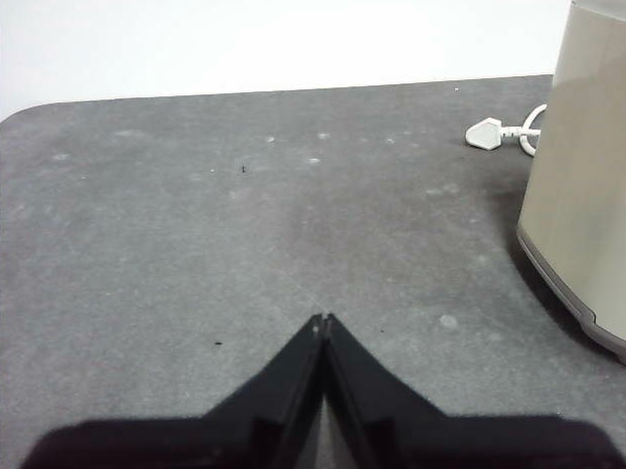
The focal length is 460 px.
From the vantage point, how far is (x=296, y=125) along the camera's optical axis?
23.58 inches

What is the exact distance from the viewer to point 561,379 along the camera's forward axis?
24.8 centimetres

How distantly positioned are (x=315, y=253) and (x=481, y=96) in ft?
1.458

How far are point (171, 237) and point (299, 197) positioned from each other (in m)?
0.123

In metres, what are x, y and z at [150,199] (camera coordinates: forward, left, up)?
(0.444, 0.156, 0.034)

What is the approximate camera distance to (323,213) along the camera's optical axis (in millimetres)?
408

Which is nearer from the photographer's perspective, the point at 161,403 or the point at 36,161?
the point at 161,403

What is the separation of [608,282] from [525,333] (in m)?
0.060

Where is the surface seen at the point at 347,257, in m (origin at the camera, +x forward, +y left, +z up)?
(0.351, -0.026, -0.018)

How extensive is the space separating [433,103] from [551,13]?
0.264 meters

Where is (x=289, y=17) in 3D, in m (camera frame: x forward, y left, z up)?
(0.685, 0.034, 0.323)

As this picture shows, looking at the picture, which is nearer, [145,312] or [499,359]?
[499,359]

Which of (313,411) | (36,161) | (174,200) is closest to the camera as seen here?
(313,411)

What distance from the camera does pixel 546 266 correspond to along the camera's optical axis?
29.0 cm

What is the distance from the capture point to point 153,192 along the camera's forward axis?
0.456 metres

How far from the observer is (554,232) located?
10.97 inches

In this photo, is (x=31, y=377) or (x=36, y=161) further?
(x=36, y=161)

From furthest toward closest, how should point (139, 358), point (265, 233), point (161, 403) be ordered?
point (265, 233) > point (139, 358) > point (161, 403)

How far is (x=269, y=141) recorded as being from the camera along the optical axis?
1.834ft

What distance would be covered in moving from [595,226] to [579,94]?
7.1 cm

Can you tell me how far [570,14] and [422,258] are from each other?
179mm

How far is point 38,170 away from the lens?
1.670 feet

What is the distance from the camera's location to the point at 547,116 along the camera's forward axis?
28.6 cm
